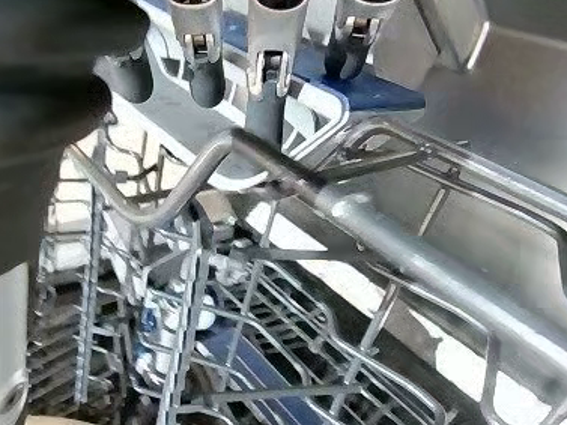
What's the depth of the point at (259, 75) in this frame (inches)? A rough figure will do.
About 7 inches.
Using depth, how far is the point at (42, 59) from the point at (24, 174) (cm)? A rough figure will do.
Approximately 2 centimeters.
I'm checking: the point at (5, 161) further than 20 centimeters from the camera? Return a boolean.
false
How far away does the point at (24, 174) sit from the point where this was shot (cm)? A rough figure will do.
It's about 7 centimeters away.
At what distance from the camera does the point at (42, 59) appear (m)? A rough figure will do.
Depth: 0.06 meters.
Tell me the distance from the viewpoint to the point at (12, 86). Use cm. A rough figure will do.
Around 6 centimeters.
